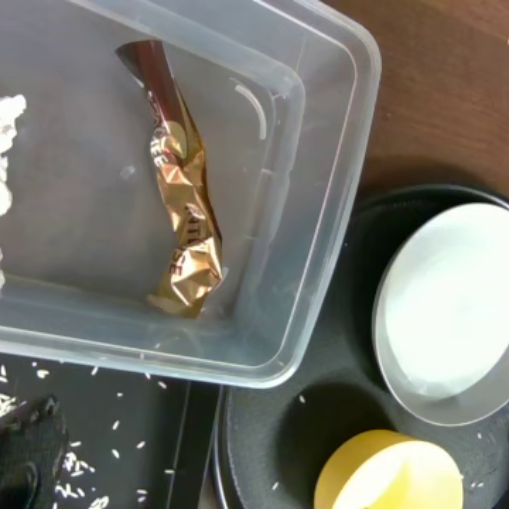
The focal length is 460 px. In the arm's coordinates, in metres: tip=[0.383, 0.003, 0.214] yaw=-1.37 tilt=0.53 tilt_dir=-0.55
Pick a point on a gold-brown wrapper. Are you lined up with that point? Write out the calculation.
Gold-brown wrapper: at (192, 277)
Where the gripper would land: (169, 286)
Gap right in the image: about 0.013 m
Gap up in the image: about 0.005 m
Image right, in the arm's axes = (cos(yaw), sin(yaw)) = (cos(-1.37), sin(-1.37)) = (0.199, -0.980)
Image up, in the arm's axes = (-sin(yaw), cos(yaw)) = (0.980, 0.199)
Move = gap right * image right + gap up * image up = 0.013 * (0.199, -0.980) + 0.005 * (0.980, 0.199) = (0.007, -0.012) m
New position = tip + move = (0.383, 0.003) + (0.007, -0.012) = (0.390, -0.009) m
Distance to move = sqrt(0.007^2 + (-0.012)^2) = 0.014 m
Lined up (within 0.02 m)? 0.014 < 0.02, so yes
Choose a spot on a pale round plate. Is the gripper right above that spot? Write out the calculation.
Pale round plate: at (463, 311)
Where the gripper would land: (169, 286)
Gap right in the image: about 0.251 m
Gap up in the image: about -0.037 m
Image right, in the arm's axes = (cos(yaw), sin(yaw)) = (cos(-1.37), sin(-1.37)) = (0.199, -0.980)
Image up, in the arm's axes = (-sin(yaw), cos(yaw)) = (0.980, 0.199)
Move = gap right * image right + gap up * image up = 0.251 * (0.199, -0.980) + (-0.037) * (0.980, 0.199) = (0.014, -0.253) m
New position = tip + move = (0.383, 0.003) + (0.014, -0.253) = (0.397, -0.250) m
Distance to move = sqrt(0.014^2 + (-0.253)^2) = 0.253 m
Lined up (within 0.02 m)? 0.253 >= 0.02, so no
